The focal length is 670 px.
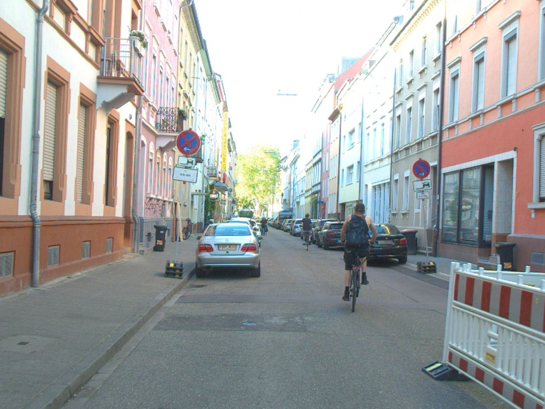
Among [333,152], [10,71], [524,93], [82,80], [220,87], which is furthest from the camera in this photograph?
[220,87]

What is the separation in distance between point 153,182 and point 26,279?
14749 mm

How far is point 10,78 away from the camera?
10.8 meters

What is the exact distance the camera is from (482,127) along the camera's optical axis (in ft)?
77.4

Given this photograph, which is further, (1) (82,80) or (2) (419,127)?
(2) (419,127)

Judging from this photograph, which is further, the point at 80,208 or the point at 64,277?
the point at 80,208

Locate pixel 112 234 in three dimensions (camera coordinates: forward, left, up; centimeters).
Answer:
(1818, 439, -78)

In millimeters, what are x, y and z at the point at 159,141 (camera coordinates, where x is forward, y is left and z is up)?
(26386, 4495, 2379)

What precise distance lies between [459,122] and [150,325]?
64.3 ft

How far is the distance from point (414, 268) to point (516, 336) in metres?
17.0

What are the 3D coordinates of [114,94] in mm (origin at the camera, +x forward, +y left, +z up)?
(16296, 3873, 2571)

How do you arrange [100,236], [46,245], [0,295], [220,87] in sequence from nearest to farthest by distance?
[0,295] < [46,245] < [100,236] < [220,87]

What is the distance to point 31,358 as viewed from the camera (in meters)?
6.48

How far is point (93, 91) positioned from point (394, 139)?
25222 millimetres

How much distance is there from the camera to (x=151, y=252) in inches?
914

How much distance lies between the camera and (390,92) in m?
39.7

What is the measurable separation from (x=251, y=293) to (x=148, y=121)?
1237 centimetres

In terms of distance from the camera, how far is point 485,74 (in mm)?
23611

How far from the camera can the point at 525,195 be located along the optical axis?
1976cm

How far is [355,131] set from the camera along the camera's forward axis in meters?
51.4

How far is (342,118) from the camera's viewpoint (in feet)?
195

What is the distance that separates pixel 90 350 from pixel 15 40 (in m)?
5.67

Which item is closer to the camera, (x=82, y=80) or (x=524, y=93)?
(x=82, y=80)
